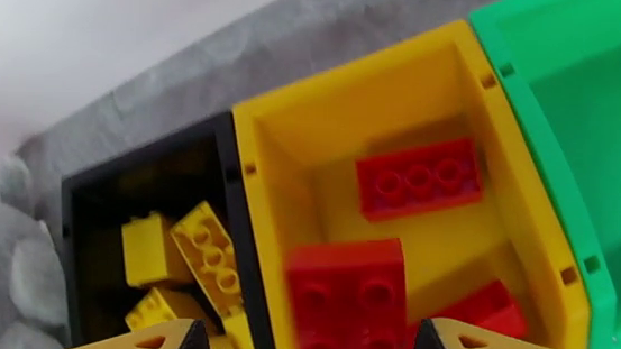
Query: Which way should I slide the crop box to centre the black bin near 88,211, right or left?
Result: left
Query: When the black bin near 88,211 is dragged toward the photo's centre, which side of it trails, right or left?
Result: left
